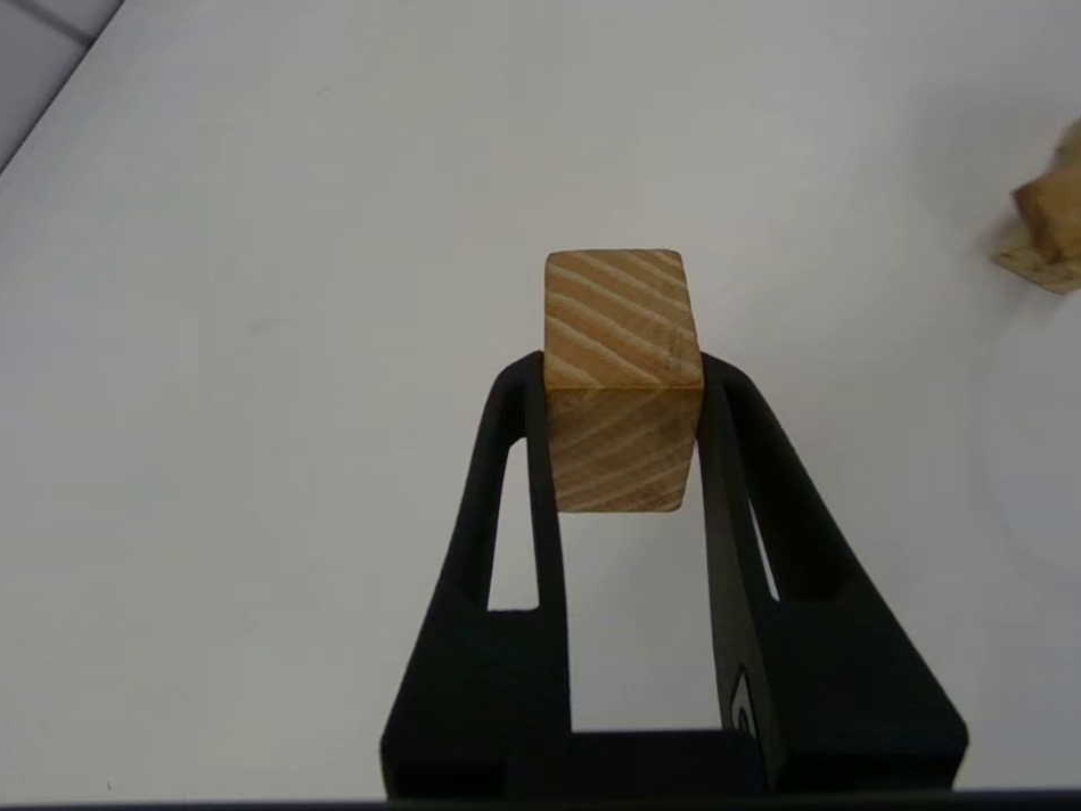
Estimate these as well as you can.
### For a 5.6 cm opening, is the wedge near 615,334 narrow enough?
Yep.

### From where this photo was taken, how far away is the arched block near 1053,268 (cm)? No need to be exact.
27

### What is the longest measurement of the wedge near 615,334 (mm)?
48

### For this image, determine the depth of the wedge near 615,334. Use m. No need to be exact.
0.12

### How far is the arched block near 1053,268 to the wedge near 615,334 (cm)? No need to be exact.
23

